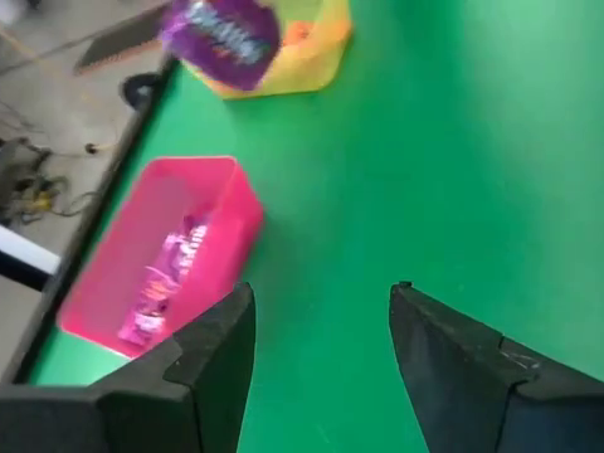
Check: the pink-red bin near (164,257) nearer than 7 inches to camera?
Nope
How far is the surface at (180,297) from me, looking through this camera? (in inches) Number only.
11.9
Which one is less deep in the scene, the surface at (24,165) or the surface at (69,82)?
surface at (24,165)
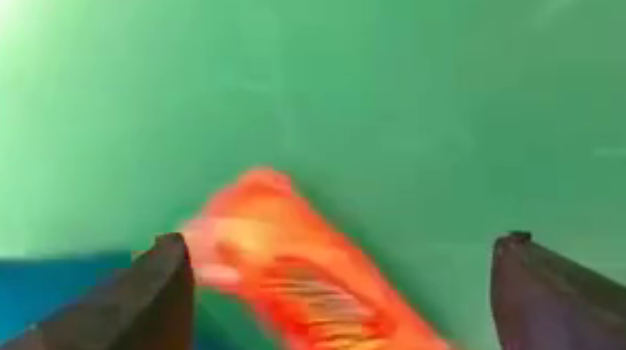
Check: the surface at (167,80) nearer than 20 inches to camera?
Yep
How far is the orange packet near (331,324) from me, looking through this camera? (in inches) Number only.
7.1
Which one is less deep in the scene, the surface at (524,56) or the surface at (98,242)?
surface at (524,56)
